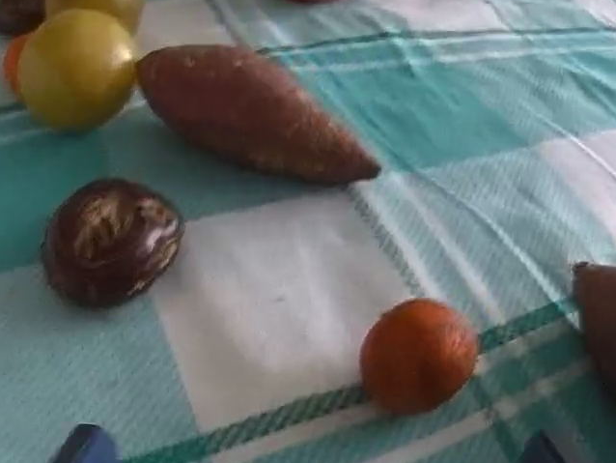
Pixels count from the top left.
- The mandarin stays put; if you carried the yellow-green round fruit @ (77, 68) there, would you move it right or left across the image?
- right
- Could you work out how the mandarin @ (417, 356) must move to reach the dark brown wrinkled fruit @ (114, 241), in terms of the camera's left/right, up/down and forward/back? A rough figure will do.
- left by 9 centimetres, up by 3 centimetres, forward by 2 centimetres
- in the photo, does the mandarin have to go down or up to get to the yellow-green round fruit @ (77, 68)?
- up
- Is the mandarin narrow enough to grasp if the fingers open to 1 centimetre?
- no
